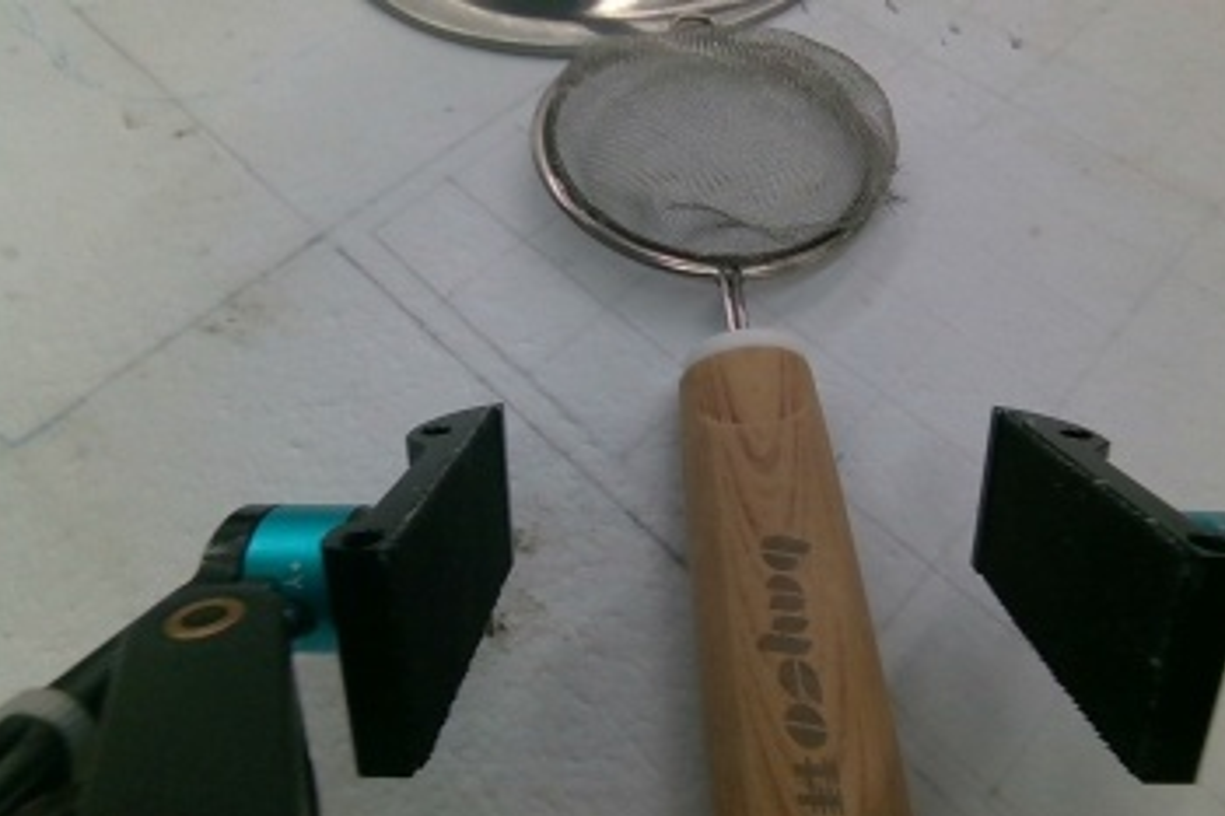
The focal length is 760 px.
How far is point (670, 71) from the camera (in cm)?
17.2
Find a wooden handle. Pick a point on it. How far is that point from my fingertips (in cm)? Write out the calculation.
Where the fingertips would meet: at (737, 470), depth ≈ 11.4 cm
Wooden handle: at (799, 719), depth ≈ 9.0 cm
Forward = object depth − fingertip depth = 9.0 − 11.4 = -2.4 cm
Right of the fingertips ≈ 0.6 cm
Down from the fingertips ≈ 2.8 cm
Straight-line distance = √(forward² + right² + down²) = √((-2.4)² + 0.6² + 2.8²) = 3.7 cm
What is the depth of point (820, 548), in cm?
10.1
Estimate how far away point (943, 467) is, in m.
0.13
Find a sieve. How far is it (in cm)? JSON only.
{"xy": [715, 148], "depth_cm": 16.1}
